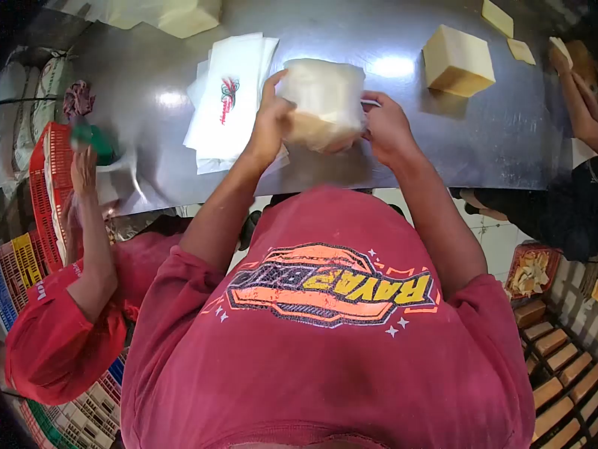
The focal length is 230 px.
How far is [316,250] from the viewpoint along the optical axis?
0.226 m

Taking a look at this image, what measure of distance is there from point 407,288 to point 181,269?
0.271 meters

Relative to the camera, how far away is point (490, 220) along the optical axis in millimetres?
1155

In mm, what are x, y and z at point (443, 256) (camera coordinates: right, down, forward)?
(181, 39, 247)

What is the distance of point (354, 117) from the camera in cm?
30.8

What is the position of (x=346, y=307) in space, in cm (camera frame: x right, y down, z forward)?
(3.9, 7.0, 18.1)

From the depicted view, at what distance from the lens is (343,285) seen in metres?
0.195

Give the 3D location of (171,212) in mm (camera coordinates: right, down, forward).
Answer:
(-853, -87, 1364)

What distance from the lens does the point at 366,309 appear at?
17.8 cm

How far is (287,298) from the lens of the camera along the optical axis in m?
0.182

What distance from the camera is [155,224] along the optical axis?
0.808 meters

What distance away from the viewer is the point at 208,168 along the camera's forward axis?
19.04 inches

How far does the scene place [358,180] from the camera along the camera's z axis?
1.574 feet
